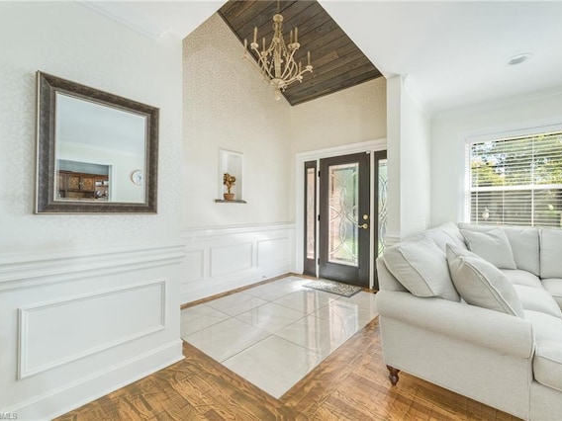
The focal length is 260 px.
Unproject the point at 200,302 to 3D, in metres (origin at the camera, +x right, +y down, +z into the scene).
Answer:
(-0.99, 1.15, 3.32)

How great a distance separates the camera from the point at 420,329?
162 cm

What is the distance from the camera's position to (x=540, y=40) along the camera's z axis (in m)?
2.08

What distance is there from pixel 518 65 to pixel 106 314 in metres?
4.09

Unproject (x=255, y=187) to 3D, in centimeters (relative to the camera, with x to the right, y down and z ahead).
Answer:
(-39, -36, 417)

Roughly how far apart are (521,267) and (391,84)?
2.35 m

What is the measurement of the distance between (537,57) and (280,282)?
395 centimetres

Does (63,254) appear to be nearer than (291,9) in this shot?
Yes

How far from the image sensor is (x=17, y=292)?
148 centimetres

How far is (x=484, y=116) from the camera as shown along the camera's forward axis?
3342 millimetres

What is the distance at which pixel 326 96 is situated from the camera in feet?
14.1

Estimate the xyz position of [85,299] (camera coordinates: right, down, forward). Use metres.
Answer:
(-1.22, 0.56, 1.70)

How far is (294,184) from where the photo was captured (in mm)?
4678

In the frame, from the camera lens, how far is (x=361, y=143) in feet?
12.7

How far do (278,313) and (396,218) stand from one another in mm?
1647

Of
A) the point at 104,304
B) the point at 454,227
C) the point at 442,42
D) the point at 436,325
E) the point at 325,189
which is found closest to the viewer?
the point at 436,325

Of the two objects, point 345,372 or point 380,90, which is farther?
point 380,90

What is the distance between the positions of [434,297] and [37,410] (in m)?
2.37

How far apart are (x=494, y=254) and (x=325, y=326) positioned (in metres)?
1.95

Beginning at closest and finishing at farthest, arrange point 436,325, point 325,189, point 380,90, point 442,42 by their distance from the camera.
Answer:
point 436,325 < point 442,42 < point 380,90 < point 325,189

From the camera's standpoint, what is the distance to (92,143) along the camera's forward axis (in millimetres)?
1740

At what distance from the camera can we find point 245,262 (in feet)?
13.2

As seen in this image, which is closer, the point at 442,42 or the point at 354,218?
the point at 442,42
